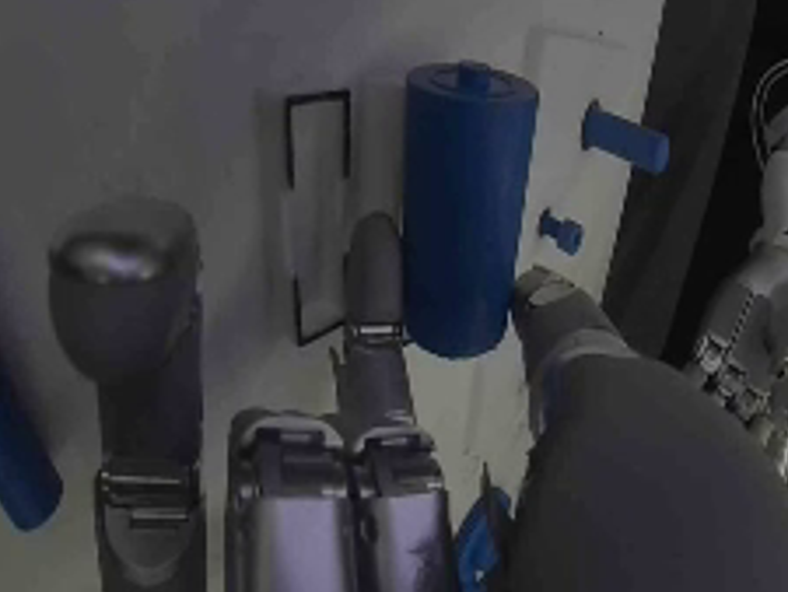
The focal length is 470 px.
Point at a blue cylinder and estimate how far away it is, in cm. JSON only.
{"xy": [471, 131], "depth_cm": 10.9}
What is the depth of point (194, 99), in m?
0.092
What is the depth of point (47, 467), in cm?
7.9
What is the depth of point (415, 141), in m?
0.116
